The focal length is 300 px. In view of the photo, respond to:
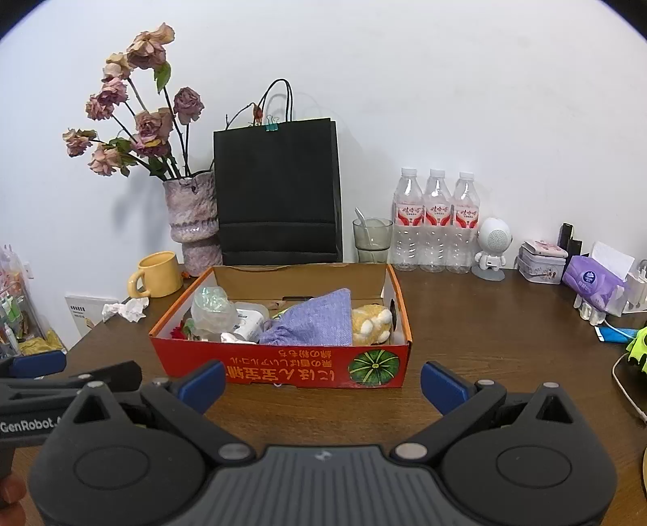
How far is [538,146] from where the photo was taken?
510 mm

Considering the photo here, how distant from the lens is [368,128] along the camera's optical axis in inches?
22.80

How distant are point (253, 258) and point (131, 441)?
60.5 cm

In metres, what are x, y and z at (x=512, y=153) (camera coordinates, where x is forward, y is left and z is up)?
(0.536, -0.432, 0.312)

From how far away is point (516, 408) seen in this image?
7.4cm

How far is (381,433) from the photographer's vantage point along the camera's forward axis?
0.296 meters

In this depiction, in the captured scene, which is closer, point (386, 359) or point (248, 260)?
point (386, 359)

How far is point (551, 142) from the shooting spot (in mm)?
495

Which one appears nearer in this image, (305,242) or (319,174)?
(319,174)

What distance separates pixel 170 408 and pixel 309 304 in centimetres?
32.9

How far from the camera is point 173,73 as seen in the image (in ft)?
1.813

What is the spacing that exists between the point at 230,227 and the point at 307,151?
231mm

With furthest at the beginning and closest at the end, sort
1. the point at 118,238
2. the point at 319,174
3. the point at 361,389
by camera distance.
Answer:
the point at 118,238 > the point at 319,174 > the point at 361,389

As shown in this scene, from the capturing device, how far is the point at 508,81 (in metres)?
0.456

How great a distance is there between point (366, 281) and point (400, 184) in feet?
0.773

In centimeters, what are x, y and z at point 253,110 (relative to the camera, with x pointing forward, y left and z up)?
(53.7, 14.7, 37.6)

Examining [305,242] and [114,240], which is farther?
[114,240]

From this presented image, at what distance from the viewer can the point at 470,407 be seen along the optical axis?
71mm

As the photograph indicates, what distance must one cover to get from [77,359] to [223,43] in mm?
760

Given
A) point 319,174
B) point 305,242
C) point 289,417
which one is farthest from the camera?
point 305,242

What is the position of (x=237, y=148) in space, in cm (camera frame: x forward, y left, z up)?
(54.4, 17.5, 28.7)

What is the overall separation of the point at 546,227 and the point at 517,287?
20.4cm

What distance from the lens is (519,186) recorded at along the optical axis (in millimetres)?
567
